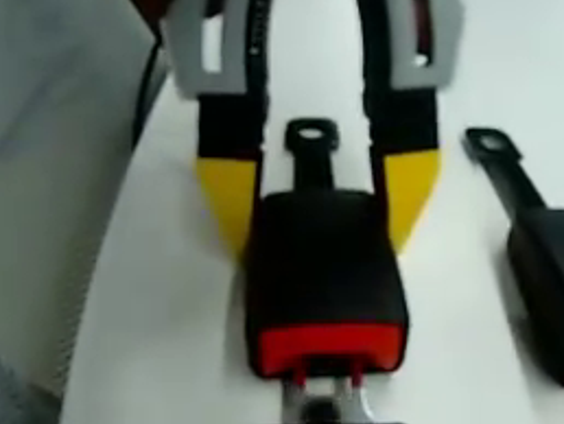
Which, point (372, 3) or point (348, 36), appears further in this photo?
point (348, 36)

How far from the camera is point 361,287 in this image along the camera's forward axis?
0.135 metres

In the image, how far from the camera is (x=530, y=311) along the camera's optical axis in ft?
0.501

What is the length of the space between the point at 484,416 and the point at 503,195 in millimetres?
112

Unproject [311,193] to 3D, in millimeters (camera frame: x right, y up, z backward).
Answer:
(11, 7, -174)

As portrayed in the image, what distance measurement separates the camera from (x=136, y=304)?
173 mm

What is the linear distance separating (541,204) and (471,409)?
0.108 m

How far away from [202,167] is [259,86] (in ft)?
0.110

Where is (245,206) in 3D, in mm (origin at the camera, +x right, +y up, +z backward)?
(-13, 2, -164)

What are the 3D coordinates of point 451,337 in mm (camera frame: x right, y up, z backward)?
(61, -44, -153)

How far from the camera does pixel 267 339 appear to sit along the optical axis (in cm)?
12.9

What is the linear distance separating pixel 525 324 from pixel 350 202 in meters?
0.081

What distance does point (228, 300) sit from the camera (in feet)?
0.562

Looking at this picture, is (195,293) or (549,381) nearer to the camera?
(549,381)

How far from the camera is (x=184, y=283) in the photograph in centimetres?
17.9

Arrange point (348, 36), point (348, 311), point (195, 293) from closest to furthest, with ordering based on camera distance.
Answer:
point (348, 311) < point (195, 293) < point (348, 36)

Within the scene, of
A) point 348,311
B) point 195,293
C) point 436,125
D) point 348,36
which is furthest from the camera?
point 348,36

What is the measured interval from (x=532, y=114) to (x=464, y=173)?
0.314 ft

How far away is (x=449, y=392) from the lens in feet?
0.453

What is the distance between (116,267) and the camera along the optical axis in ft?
0.616

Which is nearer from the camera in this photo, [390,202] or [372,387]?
[372,387]

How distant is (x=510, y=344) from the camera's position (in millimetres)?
149

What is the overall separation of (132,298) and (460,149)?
17.9 cm
